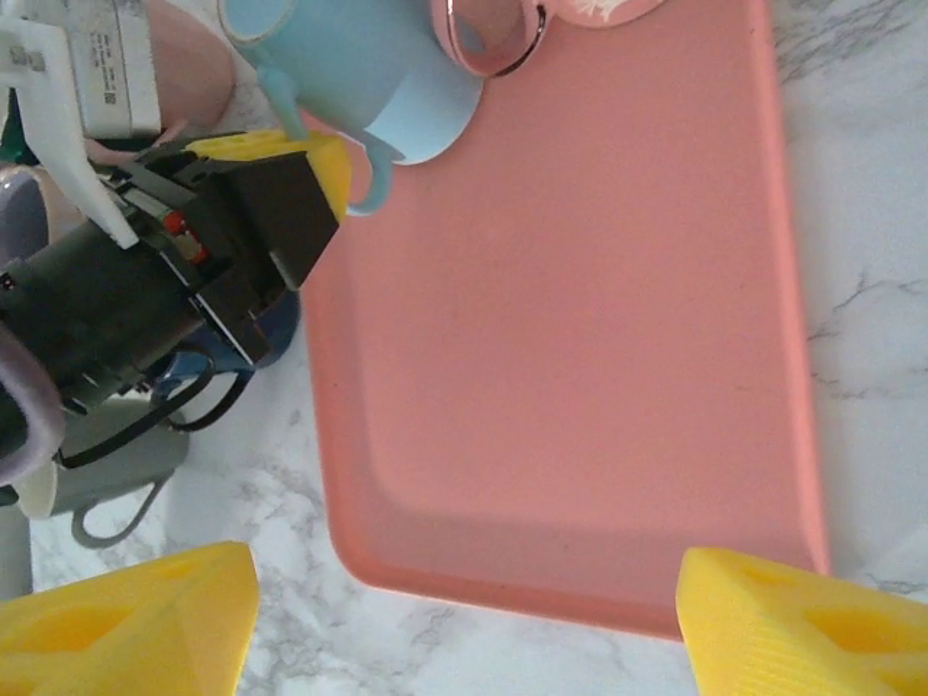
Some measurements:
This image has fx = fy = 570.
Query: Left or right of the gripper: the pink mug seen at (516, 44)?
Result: I'd say right.
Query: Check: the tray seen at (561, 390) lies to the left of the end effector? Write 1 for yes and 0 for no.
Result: 0
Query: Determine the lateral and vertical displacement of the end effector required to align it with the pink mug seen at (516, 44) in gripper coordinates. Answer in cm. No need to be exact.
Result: Move the gripper 2 cm right and 9 cm up.
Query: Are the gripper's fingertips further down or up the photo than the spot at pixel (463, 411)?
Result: In the photo, the gripper's fingertips appear further down.
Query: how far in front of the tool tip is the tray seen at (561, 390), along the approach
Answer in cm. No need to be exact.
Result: The tray seen at (561, 390): 18 cm.
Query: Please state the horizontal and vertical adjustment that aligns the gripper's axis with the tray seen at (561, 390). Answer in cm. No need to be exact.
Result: The sideways and vertical offset from the gripper's axis to the tray seen at (561, 390) is 5 cm right and 6 cm down.
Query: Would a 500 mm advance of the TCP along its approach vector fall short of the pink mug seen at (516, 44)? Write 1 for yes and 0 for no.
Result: 0
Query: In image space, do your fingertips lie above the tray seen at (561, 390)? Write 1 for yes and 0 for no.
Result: 0.
